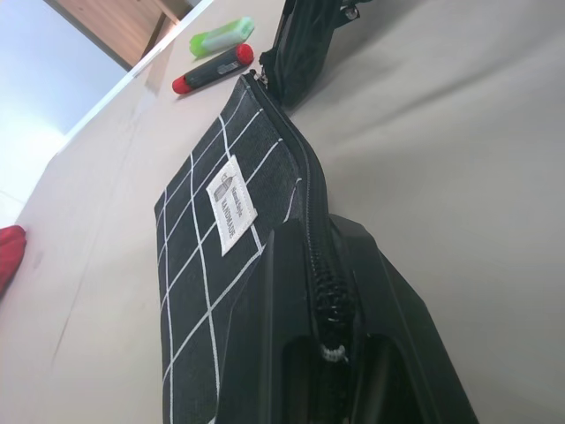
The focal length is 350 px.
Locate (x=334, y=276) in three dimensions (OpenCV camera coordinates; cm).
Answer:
(1.0, 1.2, 6.8)

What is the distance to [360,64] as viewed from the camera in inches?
7.92

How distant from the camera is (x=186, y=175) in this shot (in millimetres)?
208

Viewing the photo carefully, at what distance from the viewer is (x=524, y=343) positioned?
9.0cm

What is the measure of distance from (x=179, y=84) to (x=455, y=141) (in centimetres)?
32.9

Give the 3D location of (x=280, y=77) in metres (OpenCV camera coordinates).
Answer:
(-0.001, -0.079, 0.206)

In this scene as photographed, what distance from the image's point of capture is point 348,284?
66 mm

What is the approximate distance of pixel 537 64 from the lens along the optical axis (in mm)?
130

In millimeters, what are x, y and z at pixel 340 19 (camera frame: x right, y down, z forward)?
(34, -111, 202)

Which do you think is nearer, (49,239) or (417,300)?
(417,300)

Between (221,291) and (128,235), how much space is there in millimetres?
193

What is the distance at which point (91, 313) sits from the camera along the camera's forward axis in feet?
0.869

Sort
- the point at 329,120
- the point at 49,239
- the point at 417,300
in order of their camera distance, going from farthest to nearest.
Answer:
the point at 49,239
the point at 329,120
the point at 417,300

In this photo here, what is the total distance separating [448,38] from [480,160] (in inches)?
3.05

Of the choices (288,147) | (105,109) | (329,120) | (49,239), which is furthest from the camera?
(105,109)

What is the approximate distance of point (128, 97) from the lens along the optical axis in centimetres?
61.0

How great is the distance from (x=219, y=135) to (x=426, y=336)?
6.04 inches

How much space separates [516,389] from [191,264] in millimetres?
126

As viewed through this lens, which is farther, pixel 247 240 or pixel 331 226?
pixel 247 240

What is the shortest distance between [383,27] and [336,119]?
69 mm

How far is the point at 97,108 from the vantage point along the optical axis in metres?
0.780

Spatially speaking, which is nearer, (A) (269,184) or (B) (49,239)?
(A) (269,184)

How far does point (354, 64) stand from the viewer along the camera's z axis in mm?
205
